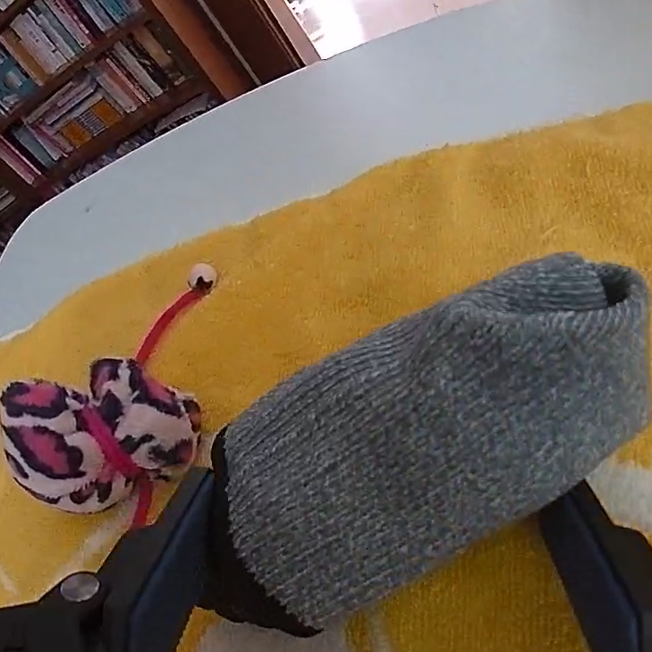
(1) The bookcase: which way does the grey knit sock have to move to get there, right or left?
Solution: left
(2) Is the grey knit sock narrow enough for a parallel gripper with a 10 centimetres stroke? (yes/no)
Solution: yes
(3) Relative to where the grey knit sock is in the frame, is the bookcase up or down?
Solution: up
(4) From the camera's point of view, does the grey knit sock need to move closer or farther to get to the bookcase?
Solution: farther
